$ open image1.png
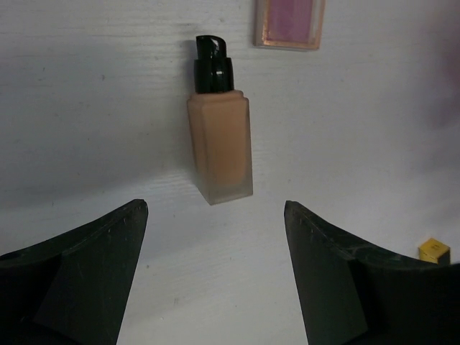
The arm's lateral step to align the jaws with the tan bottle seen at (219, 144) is 2 millimeters to the right.
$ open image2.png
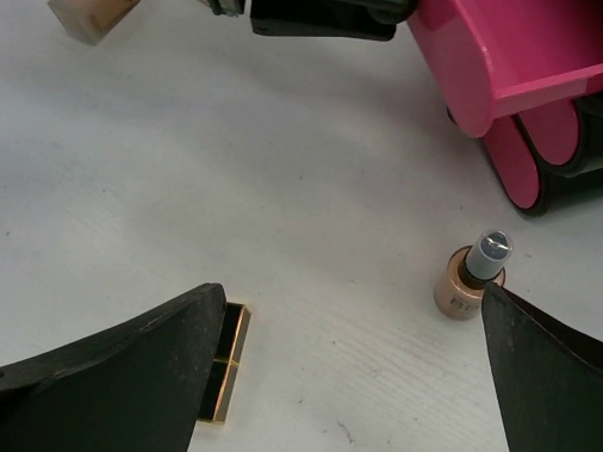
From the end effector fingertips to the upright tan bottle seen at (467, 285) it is 143 millimeters.
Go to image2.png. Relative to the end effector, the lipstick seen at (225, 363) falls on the left.
